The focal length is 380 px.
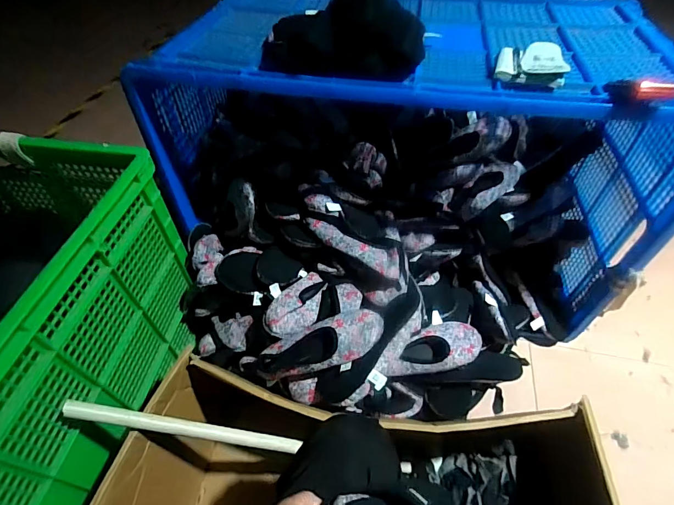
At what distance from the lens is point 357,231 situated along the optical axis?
2.647ft

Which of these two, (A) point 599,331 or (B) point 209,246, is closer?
(B) point 209,246

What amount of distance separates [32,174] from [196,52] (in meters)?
0.43

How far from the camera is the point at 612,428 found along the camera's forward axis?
92.0 centimetres

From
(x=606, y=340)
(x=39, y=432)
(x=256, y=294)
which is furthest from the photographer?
(x=606, y=340)

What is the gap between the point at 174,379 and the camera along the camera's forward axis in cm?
69.2

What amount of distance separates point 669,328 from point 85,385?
161.1 centimetres

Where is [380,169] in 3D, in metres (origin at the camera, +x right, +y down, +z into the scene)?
(0.111, -0.212, 0.977)

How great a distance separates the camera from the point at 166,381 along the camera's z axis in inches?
26.68

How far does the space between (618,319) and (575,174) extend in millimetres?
423

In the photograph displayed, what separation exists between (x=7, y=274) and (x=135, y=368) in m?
0.38

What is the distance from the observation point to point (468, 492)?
29.65 inches

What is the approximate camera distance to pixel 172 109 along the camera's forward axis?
809 millimetres

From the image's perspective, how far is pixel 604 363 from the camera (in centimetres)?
98.0

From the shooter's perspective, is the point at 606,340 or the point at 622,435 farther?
the point at 606,340

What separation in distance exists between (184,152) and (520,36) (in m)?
0.79

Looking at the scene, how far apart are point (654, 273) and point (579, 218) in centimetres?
51.5

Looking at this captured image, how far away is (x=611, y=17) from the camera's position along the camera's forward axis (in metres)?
0.85

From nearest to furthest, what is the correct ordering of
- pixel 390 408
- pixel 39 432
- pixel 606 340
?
pixel 39 432 < pixel 390 408 < pixel 606 340

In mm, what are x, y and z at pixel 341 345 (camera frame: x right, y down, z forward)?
(7, 166, 681)

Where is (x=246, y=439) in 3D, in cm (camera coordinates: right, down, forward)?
(-16.6, 34.6, 70.5)

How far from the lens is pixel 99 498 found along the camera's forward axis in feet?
1.85

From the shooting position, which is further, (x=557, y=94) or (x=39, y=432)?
(x=557, y=94)
